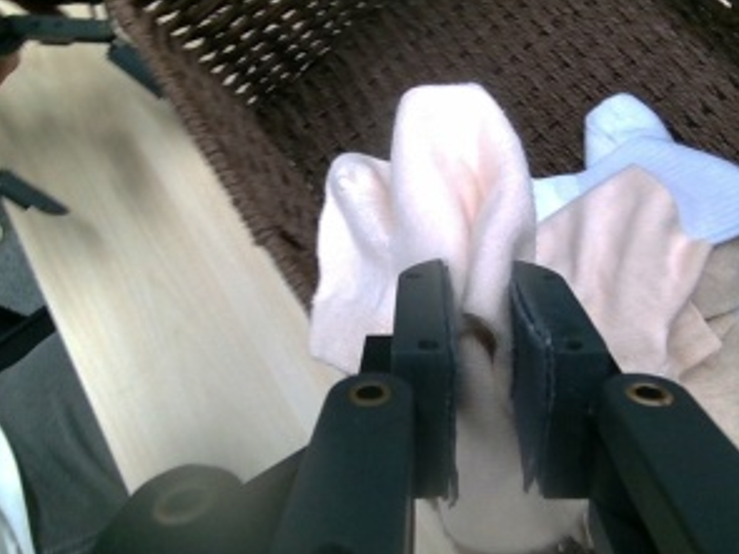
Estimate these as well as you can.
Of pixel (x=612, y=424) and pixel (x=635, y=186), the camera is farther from pixel (x=635, y=186).
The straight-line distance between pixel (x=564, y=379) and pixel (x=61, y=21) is 0.361 m.
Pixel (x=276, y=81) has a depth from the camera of 0.349 m.
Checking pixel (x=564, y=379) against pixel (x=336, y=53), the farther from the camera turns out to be pixel (x=336, y=53).
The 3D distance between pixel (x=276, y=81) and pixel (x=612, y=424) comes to 0.330 m.
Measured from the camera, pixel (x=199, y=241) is 0.360 m away.
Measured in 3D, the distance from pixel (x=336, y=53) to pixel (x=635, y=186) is 0.213 m.
